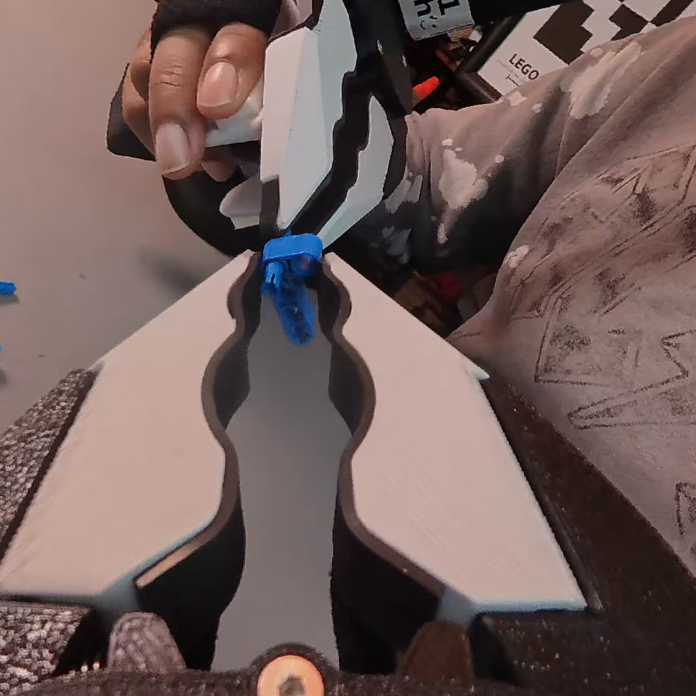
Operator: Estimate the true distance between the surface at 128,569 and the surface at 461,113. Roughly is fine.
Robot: approx. 43cm
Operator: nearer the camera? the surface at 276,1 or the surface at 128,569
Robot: the surface at 128,569
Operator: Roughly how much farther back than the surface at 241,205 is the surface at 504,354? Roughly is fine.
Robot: approx. 10cm
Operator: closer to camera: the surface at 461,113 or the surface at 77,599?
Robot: the surface at 77,599
